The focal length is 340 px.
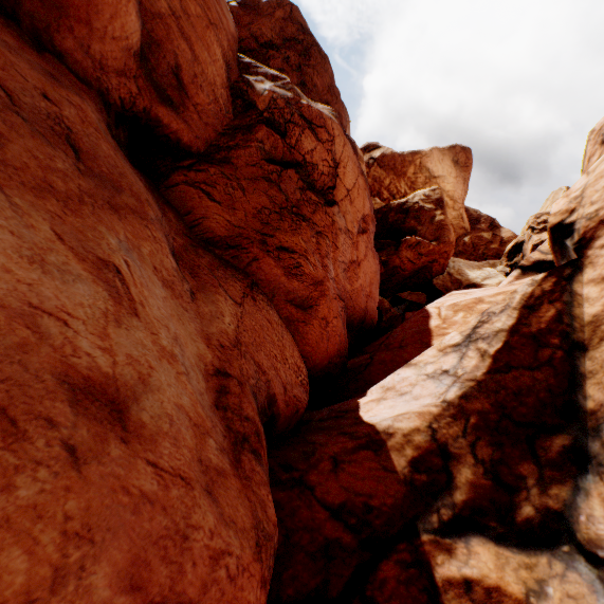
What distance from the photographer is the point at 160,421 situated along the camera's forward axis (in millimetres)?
4767

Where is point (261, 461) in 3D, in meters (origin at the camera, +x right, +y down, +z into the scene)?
(-0.75, 3.06, 6.50)

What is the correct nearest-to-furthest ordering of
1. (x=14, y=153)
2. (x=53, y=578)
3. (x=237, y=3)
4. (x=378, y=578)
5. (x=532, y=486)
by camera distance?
(x=53, y=578) → (x=14, y=153) → (x=378, y=578) → (x=532, y=486) → (x=237, y=3)

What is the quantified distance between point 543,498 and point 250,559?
259 inches

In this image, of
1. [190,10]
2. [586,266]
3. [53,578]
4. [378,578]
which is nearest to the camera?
[53,578]

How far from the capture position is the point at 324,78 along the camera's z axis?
114ft

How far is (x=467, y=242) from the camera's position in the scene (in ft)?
168

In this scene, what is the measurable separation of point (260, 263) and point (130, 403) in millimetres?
7676

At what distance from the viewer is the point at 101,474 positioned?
12.0ft

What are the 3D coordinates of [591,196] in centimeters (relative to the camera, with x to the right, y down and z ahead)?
(837, -305, 941)

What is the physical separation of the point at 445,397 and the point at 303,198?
1157 cm

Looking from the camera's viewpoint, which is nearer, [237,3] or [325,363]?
[325,363]

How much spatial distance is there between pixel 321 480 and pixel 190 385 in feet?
13.2

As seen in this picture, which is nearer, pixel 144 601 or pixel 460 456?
pixel 144 601

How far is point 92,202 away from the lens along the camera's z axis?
6517 mm

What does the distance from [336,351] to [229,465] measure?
9241mm

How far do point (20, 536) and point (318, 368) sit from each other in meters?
11.1

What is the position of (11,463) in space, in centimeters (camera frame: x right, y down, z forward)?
(-260, 145, 315)

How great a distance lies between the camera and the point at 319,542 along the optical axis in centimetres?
709

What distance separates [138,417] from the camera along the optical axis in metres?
4.54

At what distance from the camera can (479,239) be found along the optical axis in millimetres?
50423

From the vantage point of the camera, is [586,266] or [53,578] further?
[586,266]

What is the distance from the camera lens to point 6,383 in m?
3.58
